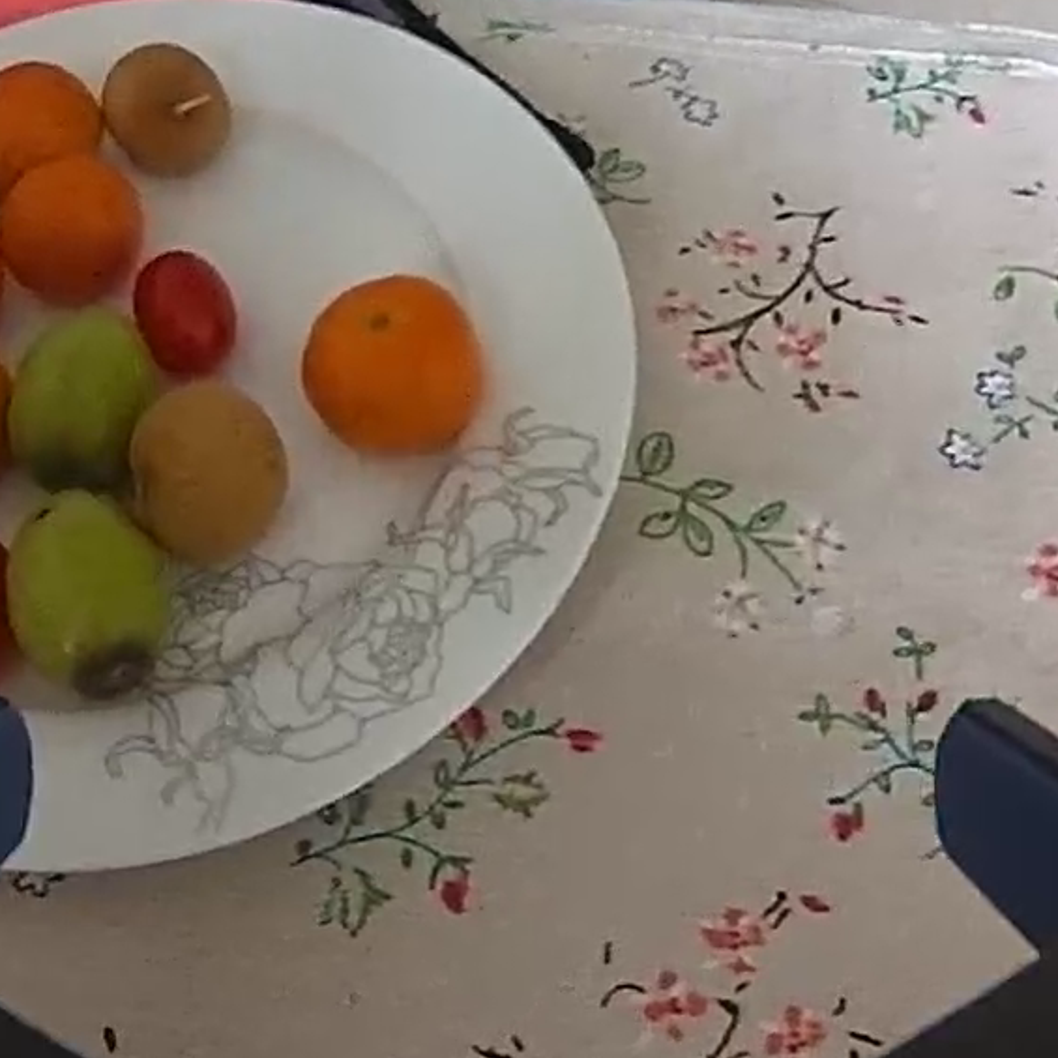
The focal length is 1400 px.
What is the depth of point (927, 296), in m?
0.293
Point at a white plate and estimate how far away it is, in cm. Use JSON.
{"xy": [401, 579], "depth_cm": 23.8}
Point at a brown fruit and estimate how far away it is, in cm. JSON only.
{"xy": [161, 98], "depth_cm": 28.3}
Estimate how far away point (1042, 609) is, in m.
0.248
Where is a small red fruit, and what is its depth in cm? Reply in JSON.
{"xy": [182, 300], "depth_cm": 26.1}
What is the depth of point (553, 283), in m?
0.271
